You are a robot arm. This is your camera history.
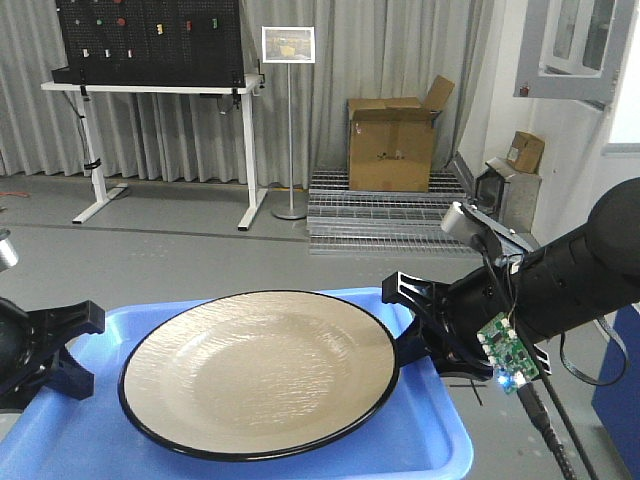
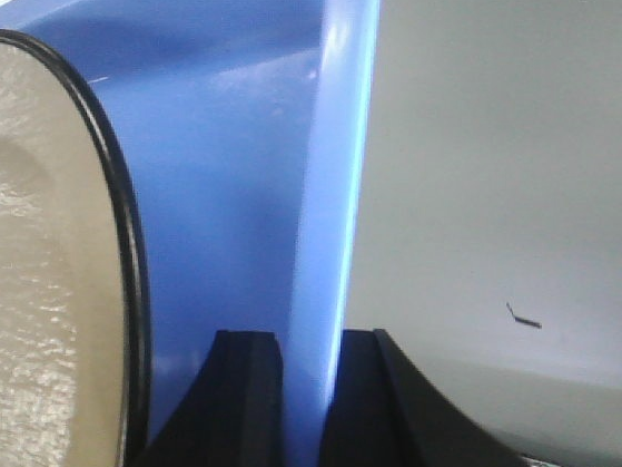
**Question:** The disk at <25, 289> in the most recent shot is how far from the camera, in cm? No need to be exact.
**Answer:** 14 cm.

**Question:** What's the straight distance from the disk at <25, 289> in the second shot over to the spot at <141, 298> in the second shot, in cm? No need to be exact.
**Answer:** 6 cm.

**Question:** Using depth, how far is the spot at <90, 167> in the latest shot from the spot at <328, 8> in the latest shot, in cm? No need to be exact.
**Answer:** 6 cm.

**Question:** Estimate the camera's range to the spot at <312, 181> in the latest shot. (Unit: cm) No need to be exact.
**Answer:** 11 cm.

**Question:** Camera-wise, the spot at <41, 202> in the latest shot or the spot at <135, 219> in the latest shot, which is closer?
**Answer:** The spot at <135, 219> in the latest shot.

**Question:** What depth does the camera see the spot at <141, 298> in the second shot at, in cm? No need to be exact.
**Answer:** 10 cm.

